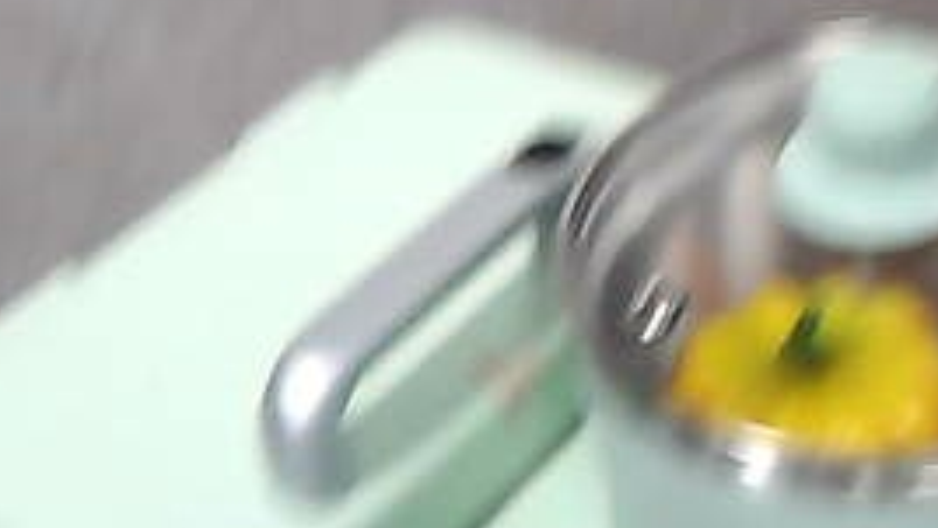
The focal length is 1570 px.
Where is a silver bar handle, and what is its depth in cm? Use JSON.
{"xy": [320, 368], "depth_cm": 40.6}
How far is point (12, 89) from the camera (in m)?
0.808
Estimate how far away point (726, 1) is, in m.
0.739
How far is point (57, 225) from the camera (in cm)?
70.5
